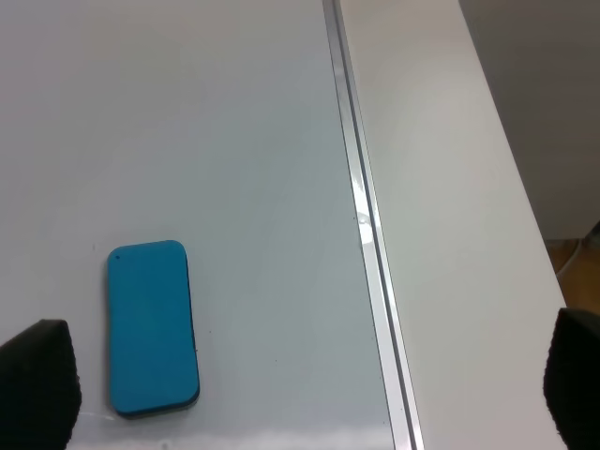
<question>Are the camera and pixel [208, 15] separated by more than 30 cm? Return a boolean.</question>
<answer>True</answer>
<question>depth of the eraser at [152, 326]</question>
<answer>It's roughly 38.2 cm from the lens.</answer>
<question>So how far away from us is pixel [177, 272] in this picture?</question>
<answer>About 40.7 cm.</answer>
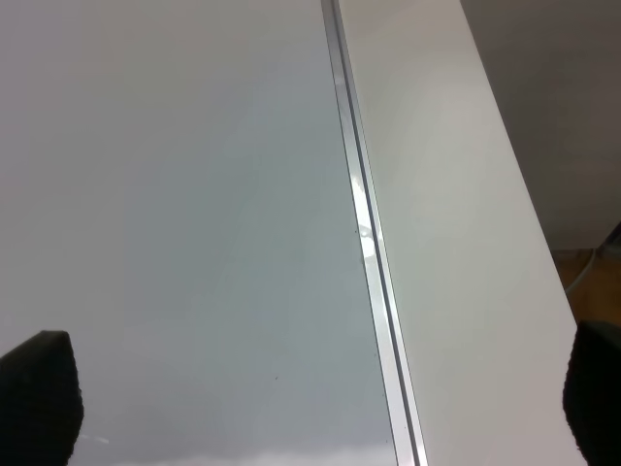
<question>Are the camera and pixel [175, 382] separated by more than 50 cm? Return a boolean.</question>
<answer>False</answer>
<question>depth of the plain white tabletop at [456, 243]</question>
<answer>It's roughly 48.5 cm from the lens.</answer>
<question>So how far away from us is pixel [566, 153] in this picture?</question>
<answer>About 119.9 cm.</answer>
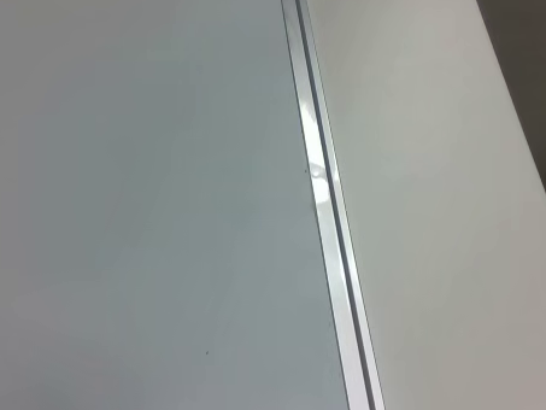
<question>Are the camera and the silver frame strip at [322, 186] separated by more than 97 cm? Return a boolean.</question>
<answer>False</answer>
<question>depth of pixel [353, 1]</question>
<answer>It's roughly 58.8 cm from the lens.</answer>
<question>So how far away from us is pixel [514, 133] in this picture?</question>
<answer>About 52.4 cm.</answer>
